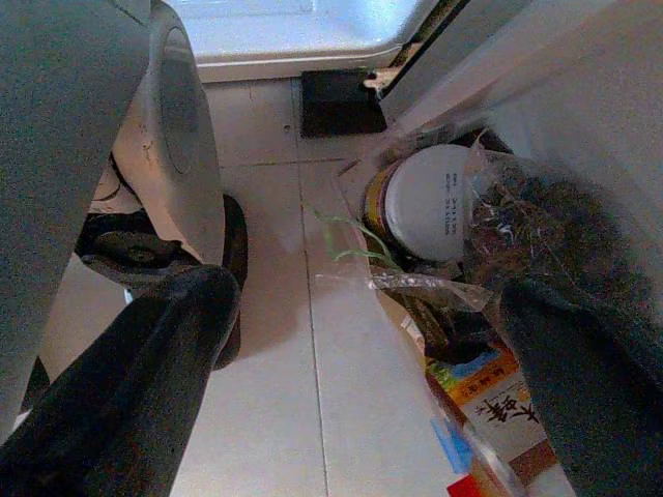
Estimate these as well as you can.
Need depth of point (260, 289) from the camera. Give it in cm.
around 53.0 cm

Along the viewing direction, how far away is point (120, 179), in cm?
around 16.2 cm

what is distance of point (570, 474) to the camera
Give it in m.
around 0.081 m

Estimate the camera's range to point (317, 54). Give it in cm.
around 41.4 cm

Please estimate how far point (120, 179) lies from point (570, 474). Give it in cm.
around 16.7 cm

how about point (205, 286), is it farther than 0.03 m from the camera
yes

